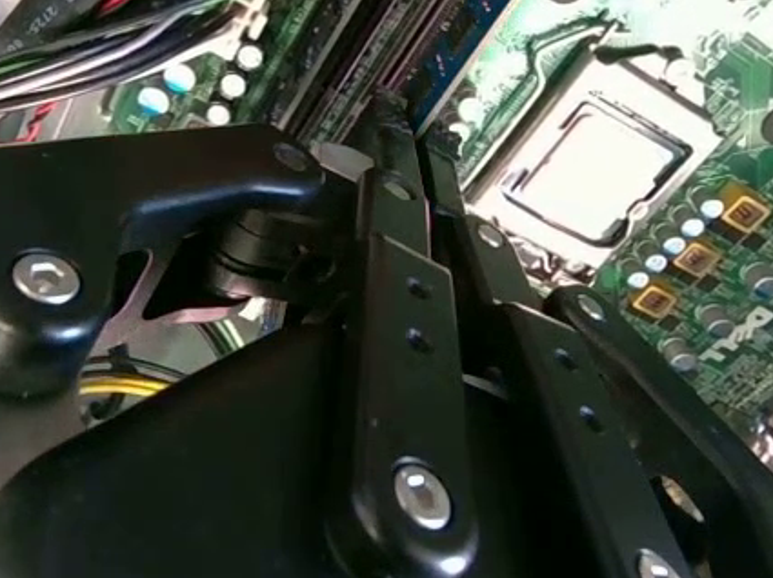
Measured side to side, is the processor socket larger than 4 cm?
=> Yes.
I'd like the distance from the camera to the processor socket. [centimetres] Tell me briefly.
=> The camera is 19 cm from the processor socket.
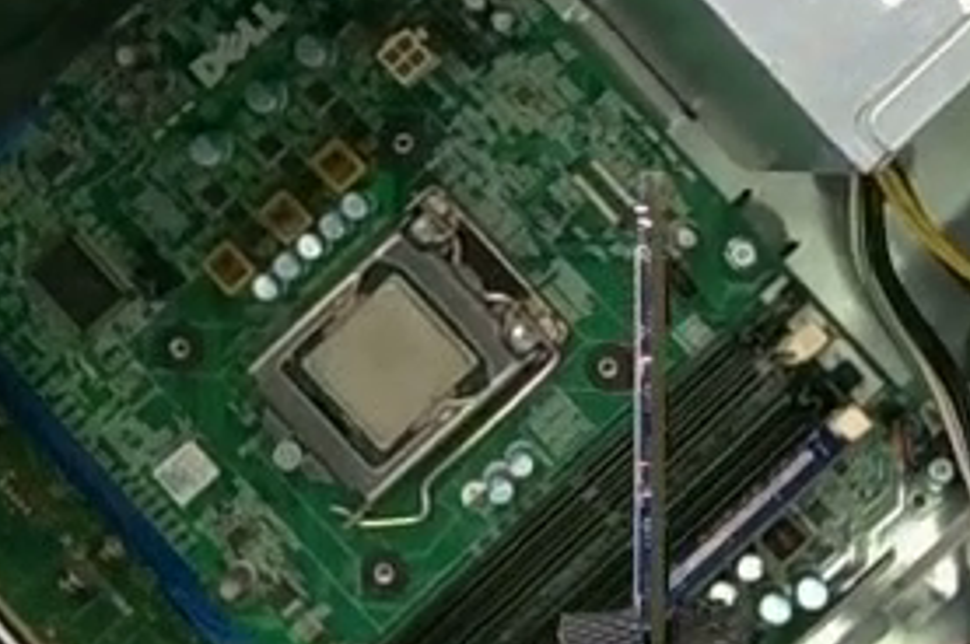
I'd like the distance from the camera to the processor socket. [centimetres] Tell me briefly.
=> The camera is 34 cm from the processor socket.
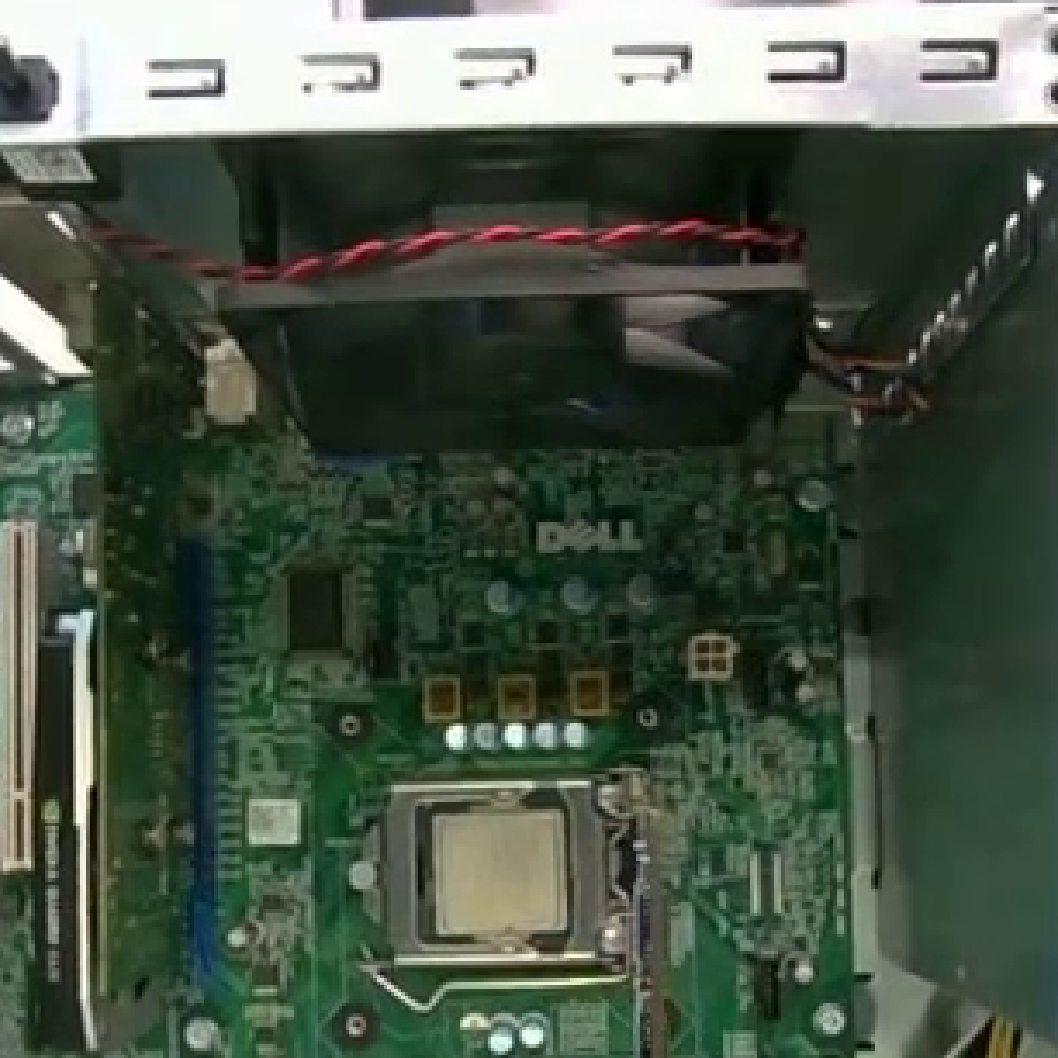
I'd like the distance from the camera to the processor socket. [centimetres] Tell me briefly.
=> The camera is 34 cm from the processor socket.
